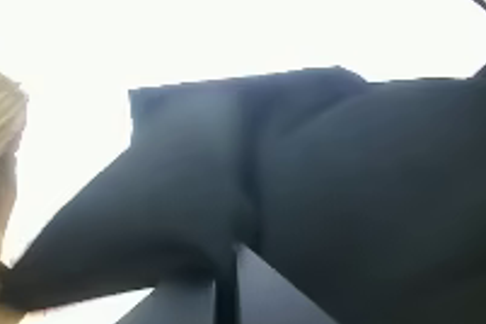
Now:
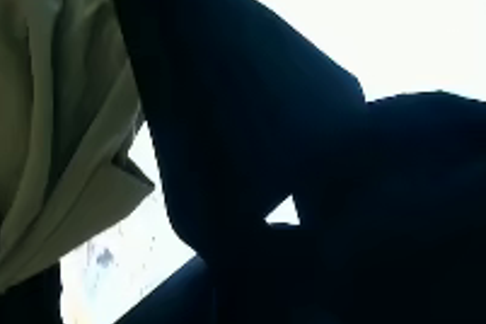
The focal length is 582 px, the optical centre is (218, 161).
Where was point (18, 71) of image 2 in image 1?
out of view
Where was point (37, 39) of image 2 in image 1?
out of view
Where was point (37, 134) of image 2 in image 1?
out of view
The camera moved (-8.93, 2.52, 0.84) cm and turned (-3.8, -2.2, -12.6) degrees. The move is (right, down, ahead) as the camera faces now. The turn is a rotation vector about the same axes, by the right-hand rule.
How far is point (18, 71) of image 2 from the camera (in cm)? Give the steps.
Same point in image 1: out of view, so can't triangulate
Depth by eye ≈ 42.6 cm
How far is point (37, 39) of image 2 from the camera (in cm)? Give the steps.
Same point in image 1: out of view, so can't triangulate
Depth by eye ≈ 41.4 cm
